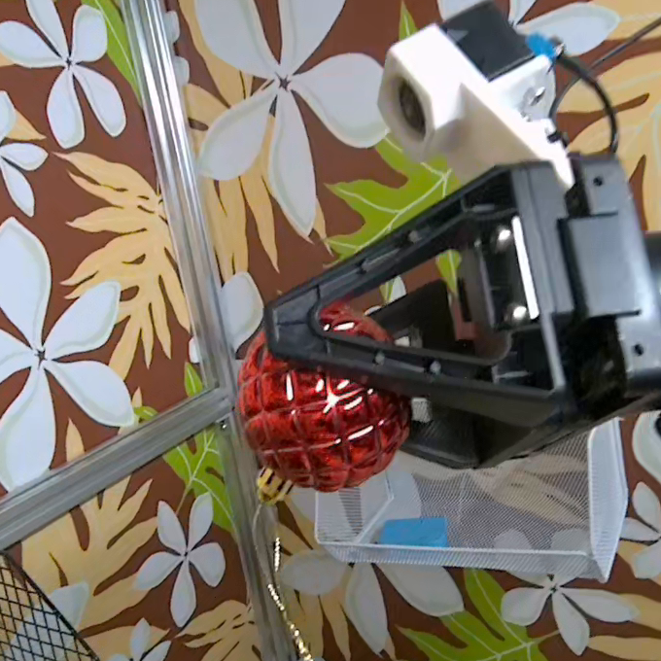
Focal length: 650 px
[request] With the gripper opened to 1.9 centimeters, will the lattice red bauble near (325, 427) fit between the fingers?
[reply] No
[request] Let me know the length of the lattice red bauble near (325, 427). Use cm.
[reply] 4.8 centimeters
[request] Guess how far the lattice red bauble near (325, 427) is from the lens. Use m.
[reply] 0.183 meters
